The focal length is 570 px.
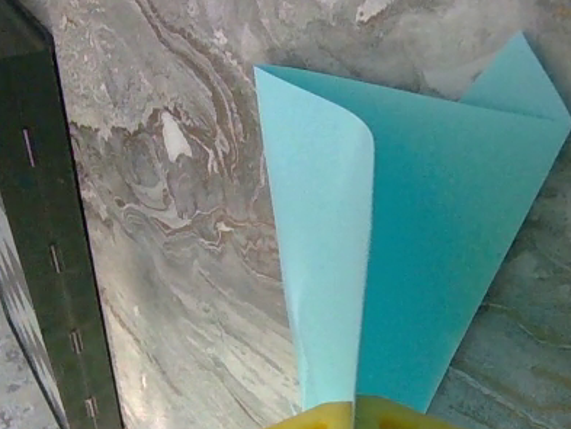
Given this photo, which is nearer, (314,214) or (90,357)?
(314,214)

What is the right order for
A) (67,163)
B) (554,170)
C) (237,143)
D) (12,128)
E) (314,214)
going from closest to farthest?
1. (554,170)
2. (314,214)
3. (237,143)
4. (12,128)
5. (67,163)

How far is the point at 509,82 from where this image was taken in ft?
0.277

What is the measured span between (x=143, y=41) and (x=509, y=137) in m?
0.147

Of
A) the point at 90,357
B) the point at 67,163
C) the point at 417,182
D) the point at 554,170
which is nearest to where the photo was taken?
the point at 554,170

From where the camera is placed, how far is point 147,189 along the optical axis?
0.246m

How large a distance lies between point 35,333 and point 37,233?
0.368ft

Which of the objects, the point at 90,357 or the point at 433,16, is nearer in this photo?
the point at 433,16

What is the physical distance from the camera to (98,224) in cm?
33.9

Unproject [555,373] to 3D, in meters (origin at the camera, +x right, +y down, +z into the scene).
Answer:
(0.048, 0.028, 0.095)

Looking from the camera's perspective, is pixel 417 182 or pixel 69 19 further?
pixel 69 19

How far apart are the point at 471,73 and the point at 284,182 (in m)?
0.067

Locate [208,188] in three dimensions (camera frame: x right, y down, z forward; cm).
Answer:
(-2.5, -0.9, 19.3)

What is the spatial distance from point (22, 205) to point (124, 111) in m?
0.127

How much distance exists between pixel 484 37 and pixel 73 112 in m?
0.259

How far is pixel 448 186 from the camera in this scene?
0.099 metres

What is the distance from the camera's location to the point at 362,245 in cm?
12.8

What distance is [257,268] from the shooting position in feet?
0.596

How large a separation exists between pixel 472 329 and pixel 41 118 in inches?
10.47

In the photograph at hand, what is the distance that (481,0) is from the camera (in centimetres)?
8.5

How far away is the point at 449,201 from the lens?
10.0cm

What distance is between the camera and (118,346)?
0.411m

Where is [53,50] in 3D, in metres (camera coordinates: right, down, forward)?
(-0.114, -0.081, 0.292)
